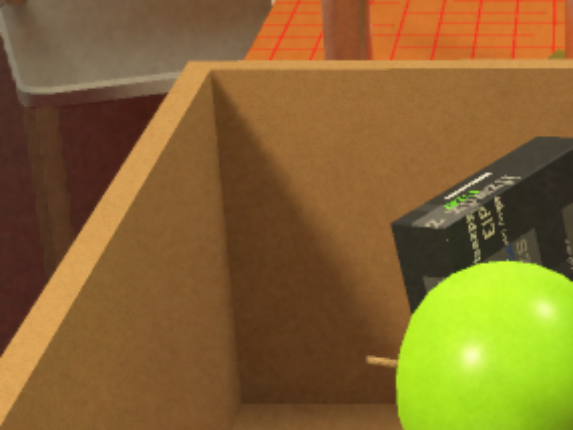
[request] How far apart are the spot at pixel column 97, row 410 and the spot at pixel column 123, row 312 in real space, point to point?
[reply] 4.5 centimeters
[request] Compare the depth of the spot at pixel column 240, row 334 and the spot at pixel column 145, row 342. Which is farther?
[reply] the spot at pixel column 240, row 334
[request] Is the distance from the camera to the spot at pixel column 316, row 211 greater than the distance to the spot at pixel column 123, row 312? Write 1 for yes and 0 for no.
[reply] 1
